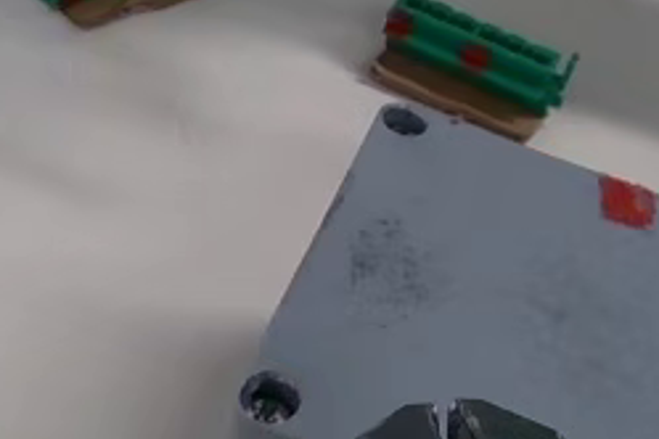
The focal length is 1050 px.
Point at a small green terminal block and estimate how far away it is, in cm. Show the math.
Location: (430, 33)
Endpoints: (386, 17), (565, 89)
Size in pixels = √((565 - 386)² + (89 - 17)²) = 193 px
True size ≈ 4.8 cm
Distance = focal length · true size / size in pixels = 1050 · 4.8 / 193 = 26.1 cm
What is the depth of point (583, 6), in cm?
31.0
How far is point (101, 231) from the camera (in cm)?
22.8
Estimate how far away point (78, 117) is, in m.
0.247
